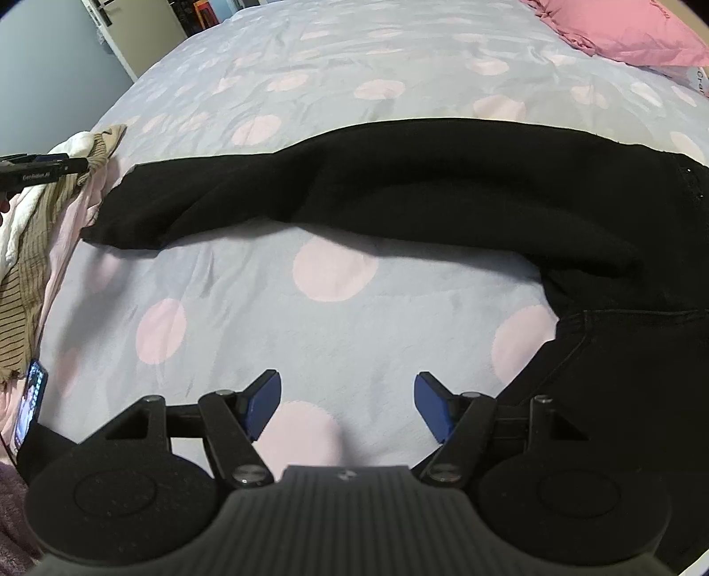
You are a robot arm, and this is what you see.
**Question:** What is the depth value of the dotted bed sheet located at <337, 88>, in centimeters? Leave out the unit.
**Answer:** 42.4

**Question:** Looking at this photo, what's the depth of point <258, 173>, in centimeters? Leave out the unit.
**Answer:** 27.2

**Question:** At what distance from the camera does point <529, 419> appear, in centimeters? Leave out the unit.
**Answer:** 7.7

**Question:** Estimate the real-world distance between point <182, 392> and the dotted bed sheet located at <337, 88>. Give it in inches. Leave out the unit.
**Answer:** 17.6

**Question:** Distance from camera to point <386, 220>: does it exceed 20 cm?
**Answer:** Yes.

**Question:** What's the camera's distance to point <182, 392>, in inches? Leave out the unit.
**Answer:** 10.0

